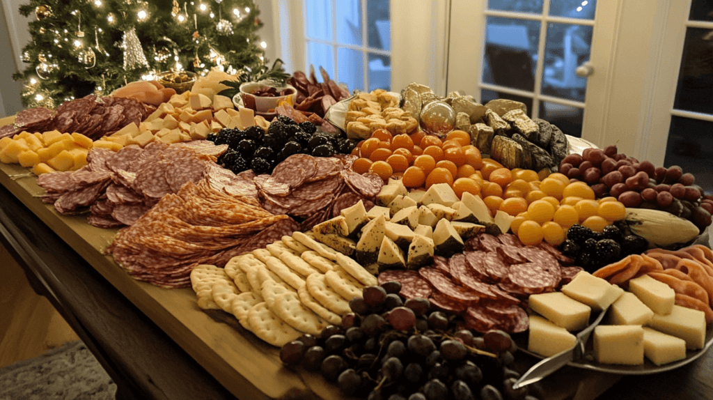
If you measured straight from the cheese knife at pixel x=559, y=357 to the spot at pixel x=222, y=247 with a ruler, what would you get?
49.3 cm

If you measured straight from the spot at pixel x=549, y=318 to the spot at pixel x=633, y=205 with a ruler, what would you get?
29.1 cm

please estimate depth for the cheese knife at pixel x=559, y=357
78.6 cm

I'd like the distance from the camera to the spot at pixel x=328, y=205.
112.1 cm

Does the spot at pixel x=633, y=205 sit beyond the 50 cm mark from the camera? Reply YES or NO.
YES

The spot at pixel x=549, y=318 vs the spot at pixel x=222, y=247: is the first one farther from the camera? Reply YES or NO.
NO

